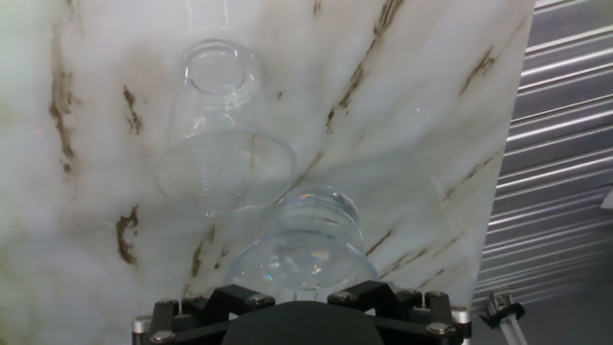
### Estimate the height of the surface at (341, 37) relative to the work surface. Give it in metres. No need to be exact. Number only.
0.00

